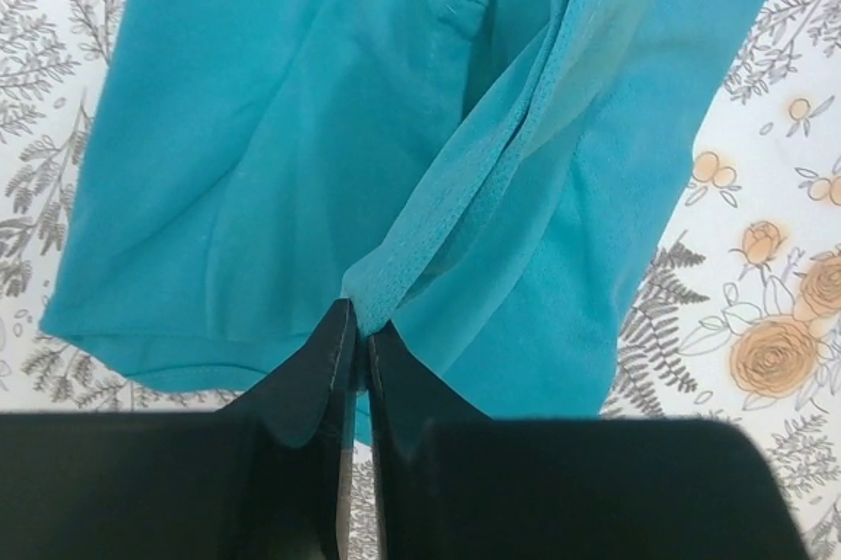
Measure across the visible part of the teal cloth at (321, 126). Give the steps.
Physical size ≈ 24.9 cm
Edge pixels: (97, 109), (691, 156)
Size in pixels = √((691 - 97)² + (156 - 109)²) = 596 px
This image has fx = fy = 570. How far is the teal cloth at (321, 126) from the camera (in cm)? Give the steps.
Distance from the camera = focal length × physical size / size in pixels = 570 × 24.9 / 596 = 23.8 cm
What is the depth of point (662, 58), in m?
0.220
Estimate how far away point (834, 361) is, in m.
0.262
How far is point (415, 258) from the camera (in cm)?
12.8
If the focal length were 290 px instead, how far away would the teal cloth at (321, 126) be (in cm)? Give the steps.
Distance from the camera = focal length × physical size / size in pixels = 290 × 24.9 / 596 = 12.1 cm
